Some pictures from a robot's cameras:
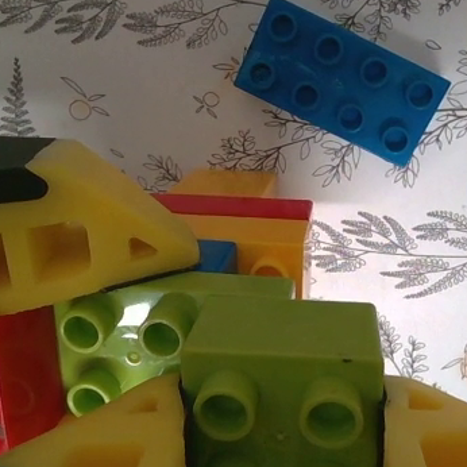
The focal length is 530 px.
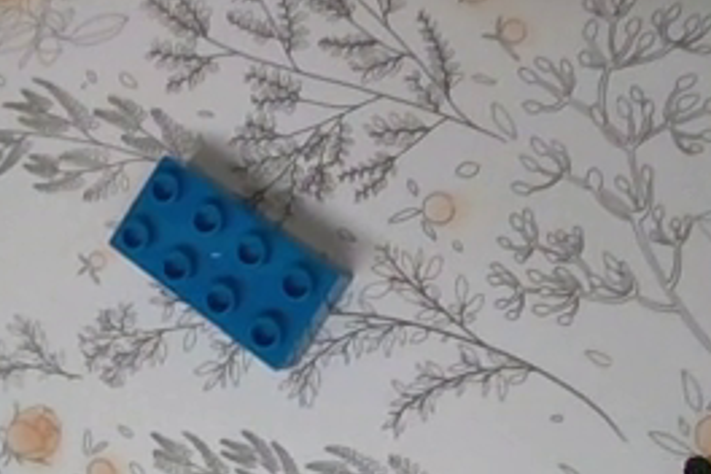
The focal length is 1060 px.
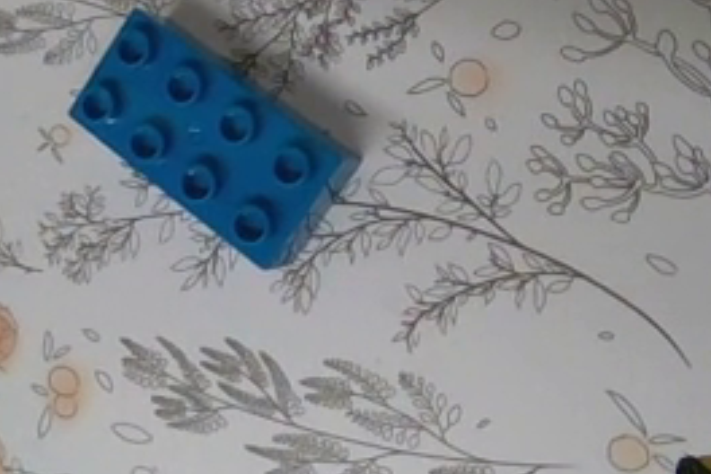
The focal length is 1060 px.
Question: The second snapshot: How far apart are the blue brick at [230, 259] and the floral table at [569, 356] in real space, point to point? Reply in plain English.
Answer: Best guess: 9.7 centimetres.

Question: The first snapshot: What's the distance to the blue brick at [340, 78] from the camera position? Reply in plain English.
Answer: About 16.9 centimetres.

